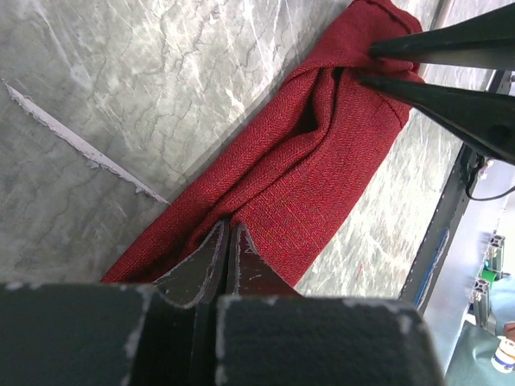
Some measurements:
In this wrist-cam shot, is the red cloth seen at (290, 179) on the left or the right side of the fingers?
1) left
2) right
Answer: 2) right
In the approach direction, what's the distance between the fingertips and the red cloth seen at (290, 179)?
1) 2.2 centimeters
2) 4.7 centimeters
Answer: 1) 2.2 centimeters
